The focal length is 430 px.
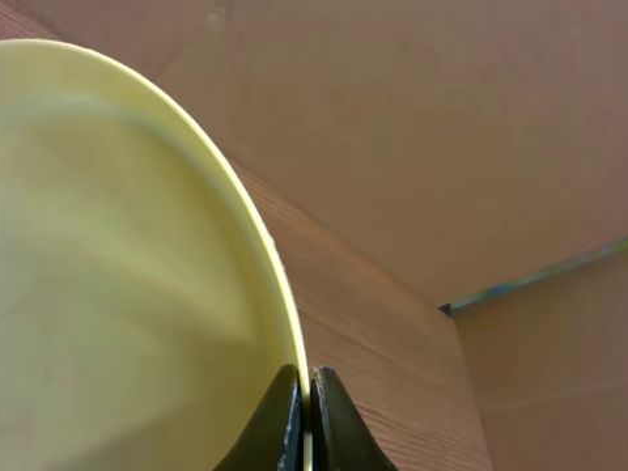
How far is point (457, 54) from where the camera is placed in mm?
445

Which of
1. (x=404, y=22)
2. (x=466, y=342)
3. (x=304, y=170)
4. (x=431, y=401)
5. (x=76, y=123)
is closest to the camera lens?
(x=76, y=123)

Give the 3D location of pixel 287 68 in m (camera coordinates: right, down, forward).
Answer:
(-0.029, -0.177, 0.448)

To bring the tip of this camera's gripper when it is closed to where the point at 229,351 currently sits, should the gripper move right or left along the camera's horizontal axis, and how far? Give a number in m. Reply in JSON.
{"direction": "left", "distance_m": 0.021}

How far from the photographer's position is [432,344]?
73.5 cm

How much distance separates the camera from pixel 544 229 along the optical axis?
0.665 metres

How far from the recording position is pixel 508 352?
0.760 meters

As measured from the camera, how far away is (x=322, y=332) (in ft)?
1.665

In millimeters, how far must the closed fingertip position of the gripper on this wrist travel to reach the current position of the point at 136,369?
61

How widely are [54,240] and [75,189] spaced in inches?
0.72

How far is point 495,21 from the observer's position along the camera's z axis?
0.421 m

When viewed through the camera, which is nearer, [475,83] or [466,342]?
[475,83]

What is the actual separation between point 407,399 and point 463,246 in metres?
0.257

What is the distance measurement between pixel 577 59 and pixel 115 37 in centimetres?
47.8

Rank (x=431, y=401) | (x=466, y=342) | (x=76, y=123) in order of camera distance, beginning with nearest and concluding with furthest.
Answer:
(x=76, y=123)
(x=431, y=401)
(x=466, y=342)

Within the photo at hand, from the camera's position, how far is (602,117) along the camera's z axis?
509mm

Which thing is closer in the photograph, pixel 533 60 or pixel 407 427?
pixel 533 60

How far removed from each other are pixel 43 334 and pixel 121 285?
3.2cm

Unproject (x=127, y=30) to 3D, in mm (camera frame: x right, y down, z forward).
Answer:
(-183, -200, 408)

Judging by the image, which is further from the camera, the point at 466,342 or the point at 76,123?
the point at 466,342

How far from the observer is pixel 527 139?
531 millimetres

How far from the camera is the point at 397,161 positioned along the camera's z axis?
1.803 feet

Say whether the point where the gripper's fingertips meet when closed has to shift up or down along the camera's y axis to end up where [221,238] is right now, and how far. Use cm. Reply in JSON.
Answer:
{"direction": "up", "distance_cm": 3.4}

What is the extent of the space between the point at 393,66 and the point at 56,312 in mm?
414

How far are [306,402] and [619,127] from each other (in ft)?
1.969

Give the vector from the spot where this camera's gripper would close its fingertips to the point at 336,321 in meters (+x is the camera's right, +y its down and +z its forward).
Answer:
(0.031, 0.075, 0.449)

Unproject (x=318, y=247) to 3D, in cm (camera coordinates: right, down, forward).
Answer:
(0.6, 1.7, 59.0)
